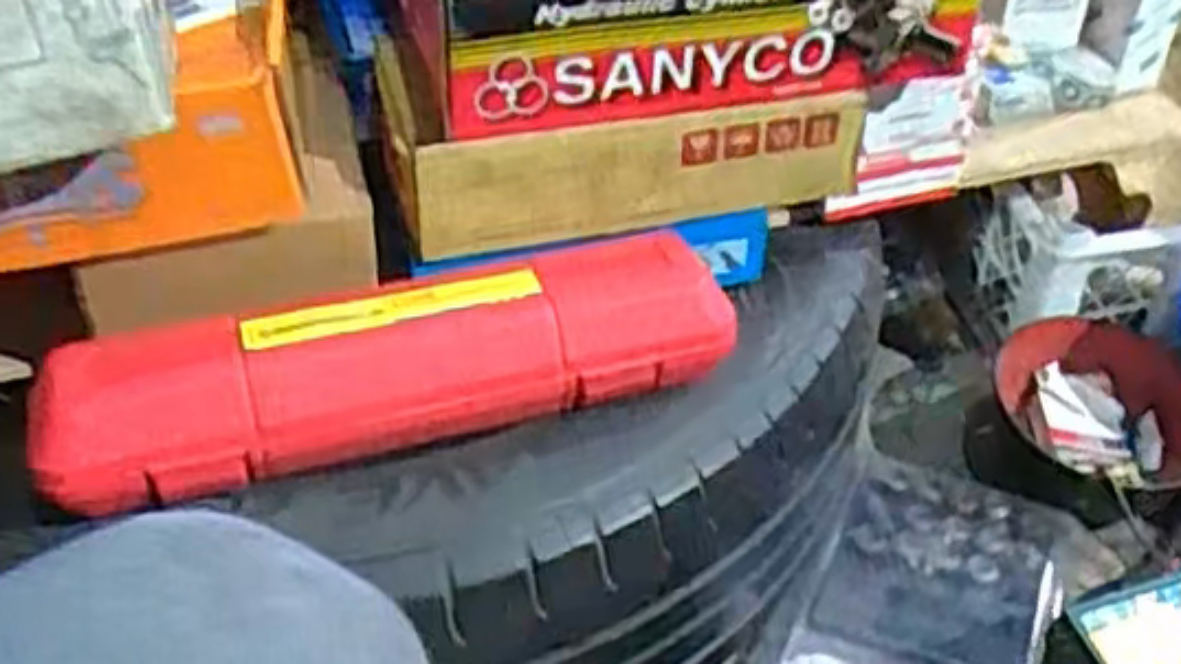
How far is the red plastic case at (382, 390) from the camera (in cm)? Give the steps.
Opposite edges: (26, 440), (732, 305)
True span ≈ 31.9 cm
Span in pixels = √((732 - 26)² + (440 - 305)²) = 719 px
Focal length ≈ 1360 px
Distance = focal length · true span / span in pixels = 1360 · 31.9 / 719 = 60.3 cm
